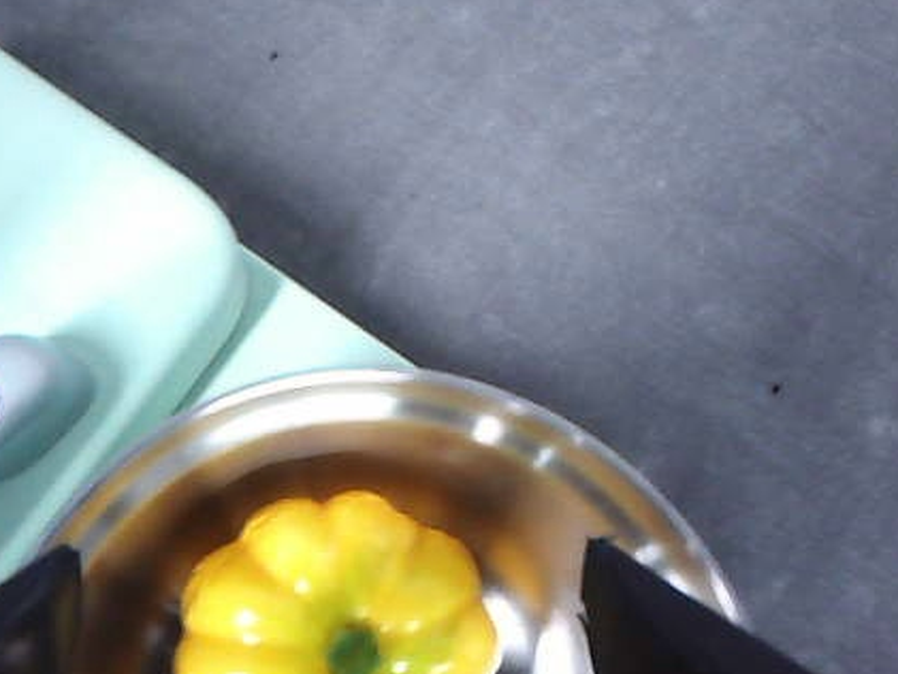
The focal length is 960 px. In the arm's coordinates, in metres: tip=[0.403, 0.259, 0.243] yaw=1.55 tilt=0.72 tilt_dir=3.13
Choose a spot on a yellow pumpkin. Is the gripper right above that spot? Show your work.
Yellow pumpkin: at (338, 664)
Going straight down, the gripper lands at: (331, 626)
Gap right in the picture ≈ 0.002 m
Gap up in the picture ≈ -0.009 m
Picture right, in the arm's axes = (cos(yaw), sin(yaw)) = (cos(1.55), sin(1.55)) = (0.021, 1.000)
Picture up, in the arm's axes = (-sin(yaw), cos(yaw)) = (-1.000, 0.021)
Move = gap right × picture right + gap up × picture up = 0.002 × (0.021, 1.000) + (-0.009) × (-1.000, 0.021) = (0.009, 0.002) m
New position = tip + move = (0.403, 0.259) + (0.009, 0.002) = (0.412, 0.261) m
Distance to move = √(0.009² + 0.002²) = 0.009 m
Lined up (within 0.02 m)? 0.009 < 0.02, so yes
